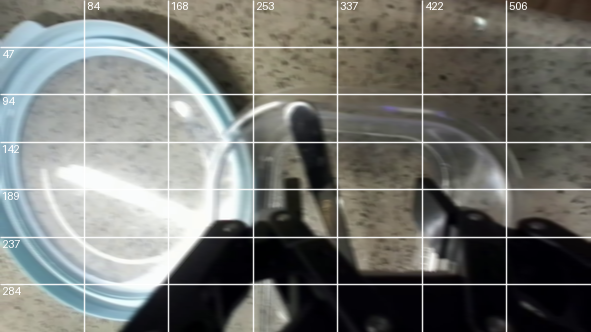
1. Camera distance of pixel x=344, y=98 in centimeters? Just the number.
18.6
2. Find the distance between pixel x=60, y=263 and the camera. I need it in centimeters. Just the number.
23.5
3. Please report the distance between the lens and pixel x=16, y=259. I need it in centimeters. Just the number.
22.8
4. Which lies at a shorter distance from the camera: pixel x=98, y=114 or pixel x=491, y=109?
pixel x=491, y=109
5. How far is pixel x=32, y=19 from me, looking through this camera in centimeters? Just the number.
21.6
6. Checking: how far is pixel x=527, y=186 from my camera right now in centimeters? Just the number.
18.2
